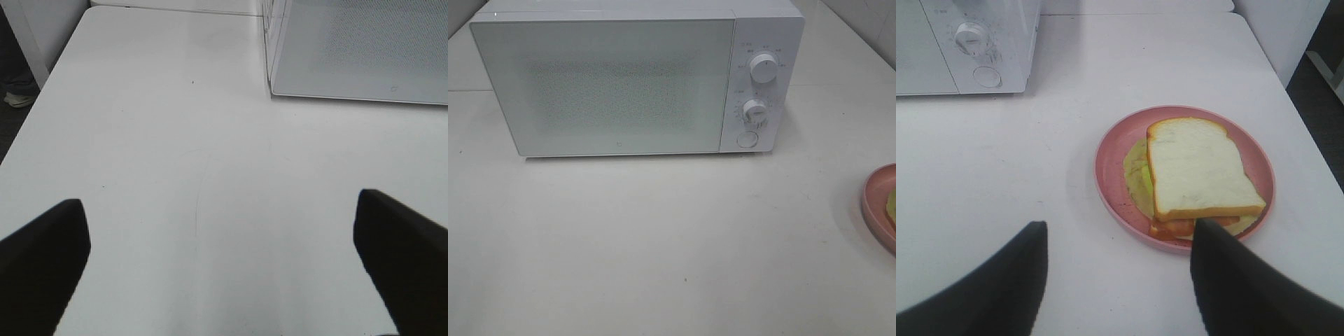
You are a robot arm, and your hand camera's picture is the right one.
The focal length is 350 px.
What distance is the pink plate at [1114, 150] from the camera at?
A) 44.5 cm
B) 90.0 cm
A
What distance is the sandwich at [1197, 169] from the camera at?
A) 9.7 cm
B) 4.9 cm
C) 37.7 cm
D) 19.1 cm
C
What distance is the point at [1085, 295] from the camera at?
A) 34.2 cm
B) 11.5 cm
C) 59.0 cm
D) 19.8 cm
A
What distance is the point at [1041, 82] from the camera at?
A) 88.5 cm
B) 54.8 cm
B
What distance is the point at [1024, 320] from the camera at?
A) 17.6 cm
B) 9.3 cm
B
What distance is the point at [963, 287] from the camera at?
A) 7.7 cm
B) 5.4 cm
A
